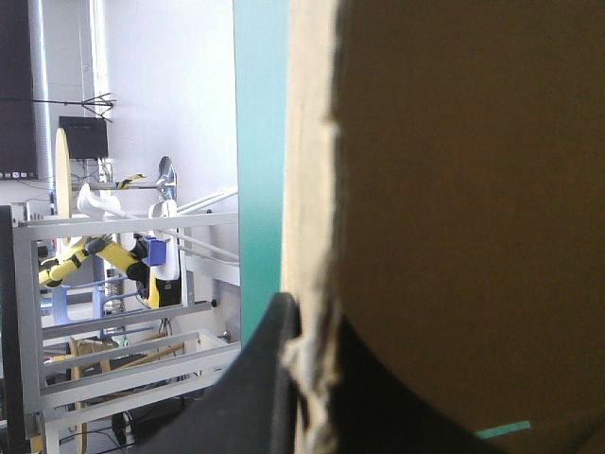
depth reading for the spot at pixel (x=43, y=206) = 4.97 metres
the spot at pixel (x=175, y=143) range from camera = 4.02 metres
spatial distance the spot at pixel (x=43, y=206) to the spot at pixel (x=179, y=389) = 3.45 metres
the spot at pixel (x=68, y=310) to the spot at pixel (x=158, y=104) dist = 2.08 metres
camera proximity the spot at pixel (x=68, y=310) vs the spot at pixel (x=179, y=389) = the spot at pixel (x=179, y=389)
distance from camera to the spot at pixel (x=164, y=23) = 4.07 metres
